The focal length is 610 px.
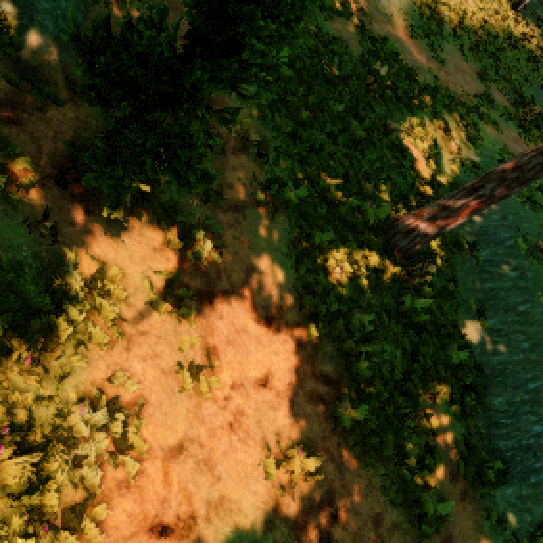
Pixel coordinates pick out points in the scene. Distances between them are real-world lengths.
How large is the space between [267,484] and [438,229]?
6841 mm

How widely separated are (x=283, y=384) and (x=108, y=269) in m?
3.30

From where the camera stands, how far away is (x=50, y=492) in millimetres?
5221

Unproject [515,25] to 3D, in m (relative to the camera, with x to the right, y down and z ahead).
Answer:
(11.16, -11.39, 30.29)

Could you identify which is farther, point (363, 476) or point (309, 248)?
point (309, 248)

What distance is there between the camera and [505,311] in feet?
47.0

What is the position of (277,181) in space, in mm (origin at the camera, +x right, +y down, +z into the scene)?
(52, -1592, 11055)

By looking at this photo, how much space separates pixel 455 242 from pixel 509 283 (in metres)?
1.51

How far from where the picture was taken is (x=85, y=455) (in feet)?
18.7

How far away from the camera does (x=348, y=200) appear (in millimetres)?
12139

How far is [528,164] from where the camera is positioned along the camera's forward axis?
11613 mm

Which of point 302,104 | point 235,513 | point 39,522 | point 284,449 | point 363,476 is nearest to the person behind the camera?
point 39,522

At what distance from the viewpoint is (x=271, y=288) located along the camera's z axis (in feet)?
31.9

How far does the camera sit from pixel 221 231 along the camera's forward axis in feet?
29.9

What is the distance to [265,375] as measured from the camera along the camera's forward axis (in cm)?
877

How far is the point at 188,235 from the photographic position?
8405 mm

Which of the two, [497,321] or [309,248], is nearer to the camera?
[309,248]

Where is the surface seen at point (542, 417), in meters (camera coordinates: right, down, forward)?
(5.37, 2.96, 12.89)

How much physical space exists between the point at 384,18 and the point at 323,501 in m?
15.0

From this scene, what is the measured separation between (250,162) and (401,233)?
381 centimetres

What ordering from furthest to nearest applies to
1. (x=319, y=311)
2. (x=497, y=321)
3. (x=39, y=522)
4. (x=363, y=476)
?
(x=497, y=321) > (x=319, y=311) > (x=363, y=476) > (x=39, y=522)

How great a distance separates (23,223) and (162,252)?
1.98m

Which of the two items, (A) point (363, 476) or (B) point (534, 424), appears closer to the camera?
(A) point (363, 476)
